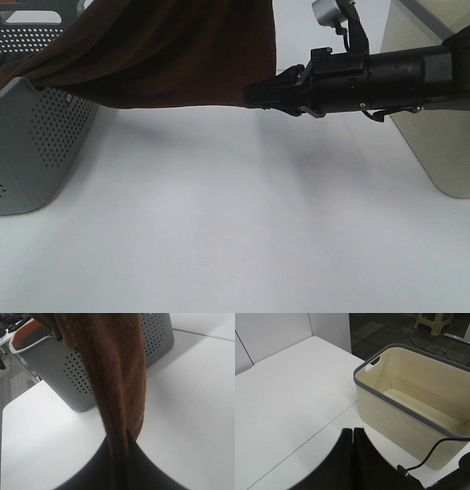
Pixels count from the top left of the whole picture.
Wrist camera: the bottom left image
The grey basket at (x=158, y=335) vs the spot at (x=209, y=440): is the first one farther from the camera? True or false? True.
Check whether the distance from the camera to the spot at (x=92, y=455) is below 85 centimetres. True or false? True.
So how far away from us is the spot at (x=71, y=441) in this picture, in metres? Estimated at 0.399 metres.
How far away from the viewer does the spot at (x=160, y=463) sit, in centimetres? That's 28.5 centimetres.
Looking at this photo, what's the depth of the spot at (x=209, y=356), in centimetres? 39.4 centimetres or so.
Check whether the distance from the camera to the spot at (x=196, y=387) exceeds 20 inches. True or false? False.
